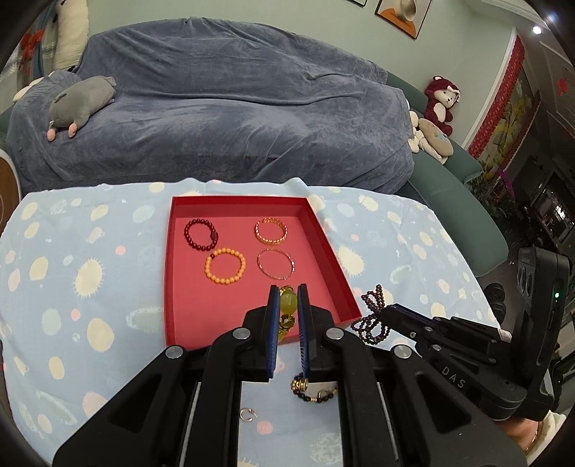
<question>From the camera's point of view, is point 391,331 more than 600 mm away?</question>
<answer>no</answer>
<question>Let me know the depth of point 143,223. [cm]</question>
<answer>32.5</answer>
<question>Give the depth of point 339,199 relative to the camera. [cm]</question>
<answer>52.8</answer>
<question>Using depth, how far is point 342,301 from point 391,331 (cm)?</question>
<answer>11.3</answer>
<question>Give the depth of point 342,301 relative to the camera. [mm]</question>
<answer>307</answer>
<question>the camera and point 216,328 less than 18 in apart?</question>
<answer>yes</answer>
